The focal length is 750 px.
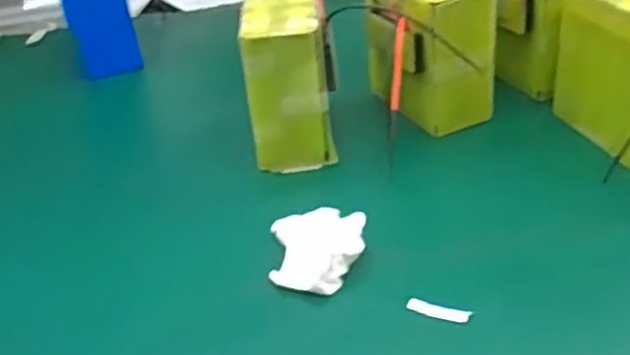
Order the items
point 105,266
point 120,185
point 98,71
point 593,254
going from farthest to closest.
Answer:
point 98,71 > point 120,185 > point 105,266 > point 593,254

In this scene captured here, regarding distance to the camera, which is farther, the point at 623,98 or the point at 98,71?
the point at 98,71

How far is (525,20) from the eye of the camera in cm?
77.9

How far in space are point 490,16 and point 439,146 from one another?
0.447ft

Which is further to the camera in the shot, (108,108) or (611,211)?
(108,108)

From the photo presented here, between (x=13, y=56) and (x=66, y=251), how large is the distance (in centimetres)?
50.4

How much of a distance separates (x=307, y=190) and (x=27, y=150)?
0.374m

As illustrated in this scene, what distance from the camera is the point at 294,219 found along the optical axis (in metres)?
0.643

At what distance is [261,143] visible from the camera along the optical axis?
0.724 metres

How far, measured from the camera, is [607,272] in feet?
1.923

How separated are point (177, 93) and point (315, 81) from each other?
0.403 metres

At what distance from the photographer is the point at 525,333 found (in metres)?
0.533

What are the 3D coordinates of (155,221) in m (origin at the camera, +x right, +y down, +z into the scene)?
(-0.160, 0.045, 0.745)

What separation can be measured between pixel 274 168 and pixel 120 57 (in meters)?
0.342

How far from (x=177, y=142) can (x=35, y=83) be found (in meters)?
0.254

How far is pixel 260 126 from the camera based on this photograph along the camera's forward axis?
2.352 feet

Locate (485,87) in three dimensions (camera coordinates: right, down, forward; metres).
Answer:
(0.171, -0.091, 0.754)

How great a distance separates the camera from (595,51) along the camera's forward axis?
27.34 inches

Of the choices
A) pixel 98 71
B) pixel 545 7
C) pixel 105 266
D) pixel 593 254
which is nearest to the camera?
pixel 593 254

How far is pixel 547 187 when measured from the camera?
2.244ft

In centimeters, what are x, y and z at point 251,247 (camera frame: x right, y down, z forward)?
(-5.7, 6.2, 66.0)

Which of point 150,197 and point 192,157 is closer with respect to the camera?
point 150,197

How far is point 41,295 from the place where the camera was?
62.7 centimetres
